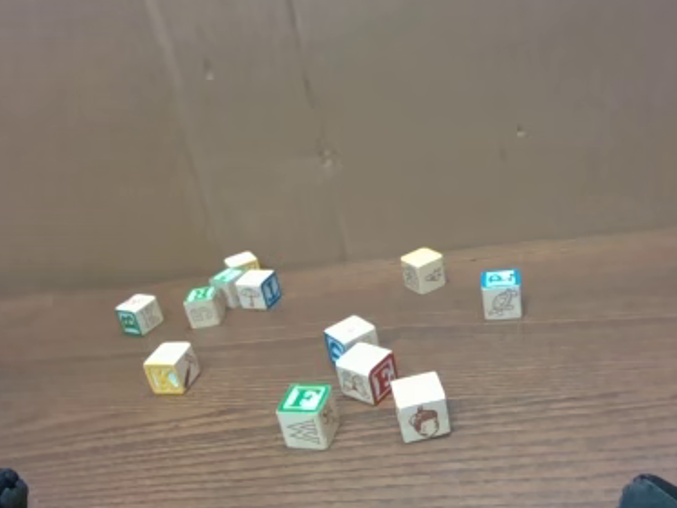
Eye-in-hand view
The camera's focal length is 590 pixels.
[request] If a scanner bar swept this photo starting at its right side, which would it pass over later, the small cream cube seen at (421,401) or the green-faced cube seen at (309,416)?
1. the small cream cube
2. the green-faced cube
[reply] 2
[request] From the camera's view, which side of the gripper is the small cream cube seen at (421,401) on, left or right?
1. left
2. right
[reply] 2
